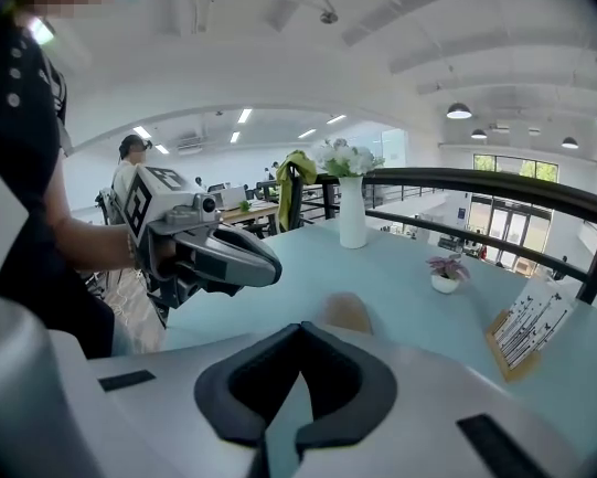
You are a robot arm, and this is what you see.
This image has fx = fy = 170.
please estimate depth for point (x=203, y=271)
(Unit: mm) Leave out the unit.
140
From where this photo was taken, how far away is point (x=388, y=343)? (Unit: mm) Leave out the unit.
223
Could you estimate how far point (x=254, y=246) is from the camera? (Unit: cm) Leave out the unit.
17.2
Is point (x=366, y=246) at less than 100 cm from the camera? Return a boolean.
true
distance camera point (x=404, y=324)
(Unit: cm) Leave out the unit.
25.2
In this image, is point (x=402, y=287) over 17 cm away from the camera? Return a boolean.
true
